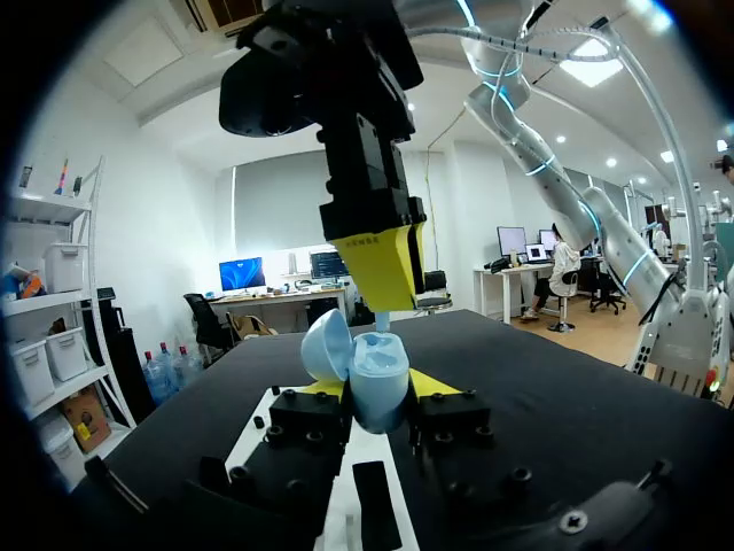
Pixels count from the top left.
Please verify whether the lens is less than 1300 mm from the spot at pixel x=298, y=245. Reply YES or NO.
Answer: NO
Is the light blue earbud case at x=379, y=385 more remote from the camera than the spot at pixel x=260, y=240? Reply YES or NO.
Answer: NO
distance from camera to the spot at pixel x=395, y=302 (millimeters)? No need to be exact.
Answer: The depth at the spot at pixel x=395, y=302 is 94 mm.
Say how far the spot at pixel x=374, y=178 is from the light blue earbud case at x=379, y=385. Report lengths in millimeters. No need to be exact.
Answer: The distance from the spot at pixel x=374, y=178 to the light blue earbud case at x=379, y=385 is 77 mm.
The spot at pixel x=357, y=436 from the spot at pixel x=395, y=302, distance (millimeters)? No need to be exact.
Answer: Measured point to point, the spot at pixel x=357, y=436 and the spot at pixel x=395, y=302 are 185 mm apart.
